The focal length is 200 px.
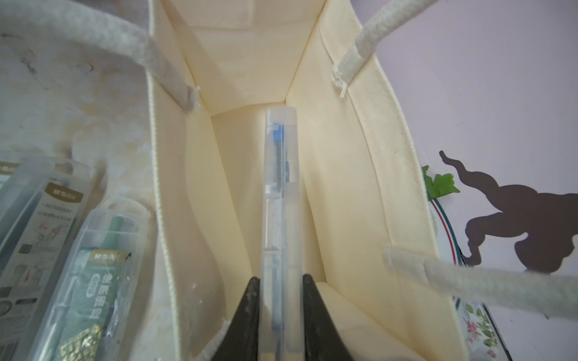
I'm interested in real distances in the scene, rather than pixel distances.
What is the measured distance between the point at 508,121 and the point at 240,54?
401 mm

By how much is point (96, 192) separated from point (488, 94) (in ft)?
1.724

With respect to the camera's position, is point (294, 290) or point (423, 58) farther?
point (423, 58)

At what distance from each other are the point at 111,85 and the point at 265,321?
0.857ft

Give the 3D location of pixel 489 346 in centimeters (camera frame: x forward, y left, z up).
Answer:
(26.5, -27.3, -21.2)

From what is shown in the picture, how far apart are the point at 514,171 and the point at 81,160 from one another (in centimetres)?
54.0

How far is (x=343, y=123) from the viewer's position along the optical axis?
0.489 feet

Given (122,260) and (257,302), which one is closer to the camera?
(257,302)

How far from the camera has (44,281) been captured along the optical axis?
0.137 metres

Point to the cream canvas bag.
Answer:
(343, 172)

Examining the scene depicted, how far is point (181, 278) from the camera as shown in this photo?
88 mm

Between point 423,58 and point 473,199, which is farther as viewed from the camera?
point 423,58

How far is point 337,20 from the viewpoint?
0.129m

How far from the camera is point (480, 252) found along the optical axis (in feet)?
1.107

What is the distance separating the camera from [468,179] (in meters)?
0.347

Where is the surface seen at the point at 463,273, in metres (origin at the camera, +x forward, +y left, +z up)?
(0.084, -0.075, -0.039)

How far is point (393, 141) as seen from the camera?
11.5 cm

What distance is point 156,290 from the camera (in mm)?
165
